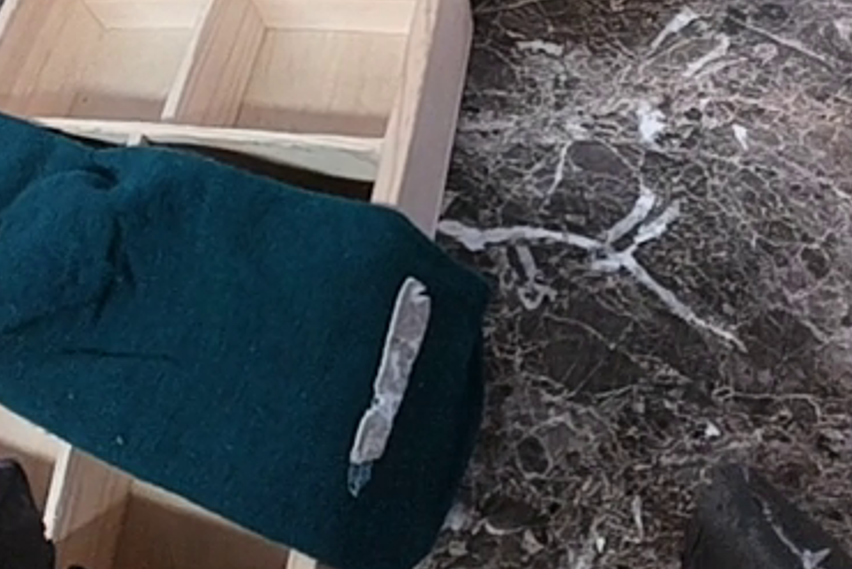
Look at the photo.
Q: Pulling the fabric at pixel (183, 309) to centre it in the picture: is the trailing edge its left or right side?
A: left
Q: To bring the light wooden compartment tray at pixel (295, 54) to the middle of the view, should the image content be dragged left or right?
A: right
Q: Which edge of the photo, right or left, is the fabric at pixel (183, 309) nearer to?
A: left
